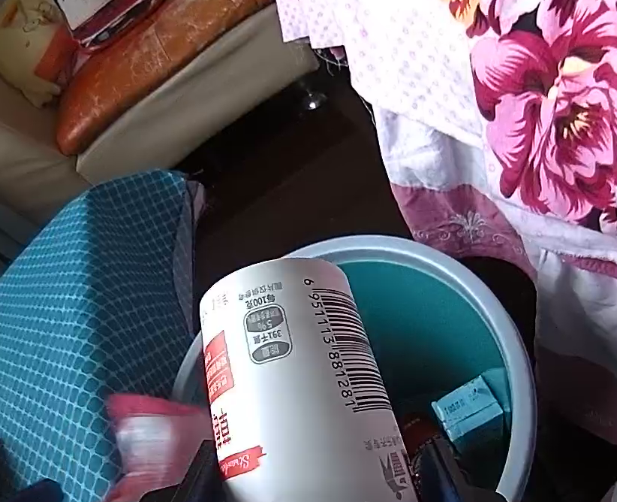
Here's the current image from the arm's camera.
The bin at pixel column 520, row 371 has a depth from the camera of 0.208 m.
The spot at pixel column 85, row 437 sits 0.248 m from the camera.
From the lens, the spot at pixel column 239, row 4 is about 0.949 m away.
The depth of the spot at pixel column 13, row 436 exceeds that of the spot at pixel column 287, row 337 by 0.196 m.
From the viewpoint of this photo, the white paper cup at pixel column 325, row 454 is 0.086 m away.
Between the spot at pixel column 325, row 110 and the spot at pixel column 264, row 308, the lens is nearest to the spot at pixel column 264, row 308.
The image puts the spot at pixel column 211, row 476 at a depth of 0.095 m.
